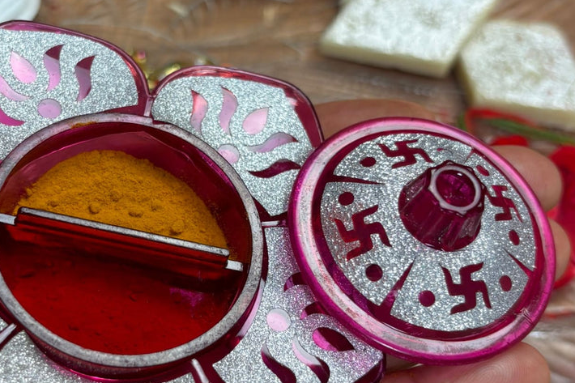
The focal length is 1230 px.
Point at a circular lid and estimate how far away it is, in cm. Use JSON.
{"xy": [422, 240], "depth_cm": 21.4}
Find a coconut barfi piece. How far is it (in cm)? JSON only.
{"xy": [411, 17], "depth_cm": 31.2}
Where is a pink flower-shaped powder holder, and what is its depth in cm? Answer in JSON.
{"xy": [282, 263], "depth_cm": 21.3}
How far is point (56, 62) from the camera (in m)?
0.23
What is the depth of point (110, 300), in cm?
20.3
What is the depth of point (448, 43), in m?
0.31
